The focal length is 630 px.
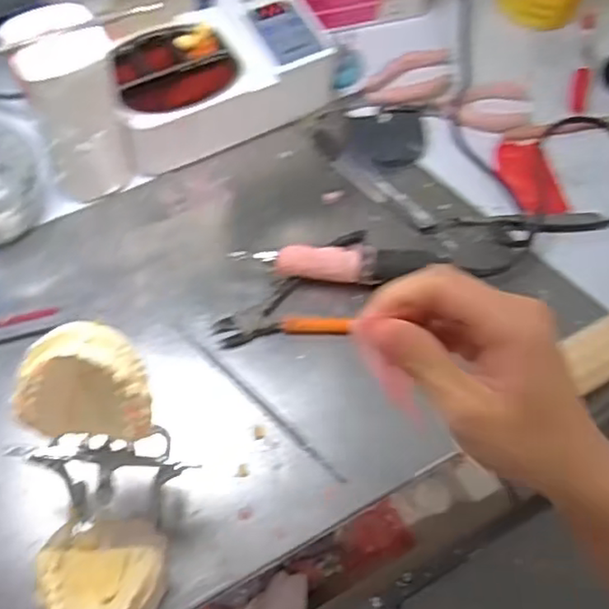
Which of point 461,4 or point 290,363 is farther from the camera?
point 461,4

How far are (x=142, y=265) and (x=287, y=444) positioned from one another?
0.621 ft

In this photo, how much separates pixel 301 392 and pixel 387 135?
262 millimetres

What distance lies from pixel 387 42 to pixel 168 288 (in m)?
0.326

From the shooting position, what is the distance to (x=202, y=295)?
0.493m

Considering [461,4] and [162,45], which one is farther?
[461,4]

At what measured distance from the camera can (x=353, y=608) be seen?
45.9 centimetres

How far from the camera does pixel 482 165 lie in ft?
1.956

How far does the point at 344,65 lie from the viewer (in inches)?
24.99

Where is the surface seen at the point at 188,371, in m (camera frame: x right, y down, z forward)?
(-0.085, 0.050, 0.449)

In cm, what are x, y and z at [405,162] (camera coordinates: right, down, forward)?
(8.6, -11.8, 58.8)

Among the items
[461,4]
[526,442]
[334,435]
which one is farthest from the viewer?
[461,4]

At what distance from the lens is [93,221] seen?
528 mm

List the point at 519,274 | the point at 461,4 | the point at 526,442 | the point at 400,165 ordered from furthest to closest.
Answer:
the point at 461,4, the point at 400,165, the point at 519,274, the point at 526,442

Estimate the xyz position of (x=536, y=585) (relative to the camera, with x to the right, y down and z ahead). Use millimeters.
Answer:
(252, 309, 668)

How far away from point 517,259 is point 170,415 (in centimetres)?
30.0

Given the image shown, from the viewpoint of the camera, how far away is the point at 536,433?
0.895 feet

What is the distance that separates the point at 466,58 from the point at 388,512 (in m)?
0.429

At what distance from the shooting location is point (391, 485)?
16.59 inches

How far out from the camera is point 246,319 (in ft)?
1.551

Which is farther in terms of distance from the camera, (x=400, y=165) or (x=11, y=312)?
(x=400, y=165)

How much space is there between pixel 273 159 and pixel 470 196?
171mm

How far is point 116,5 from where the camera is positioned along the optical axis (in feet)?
1.914
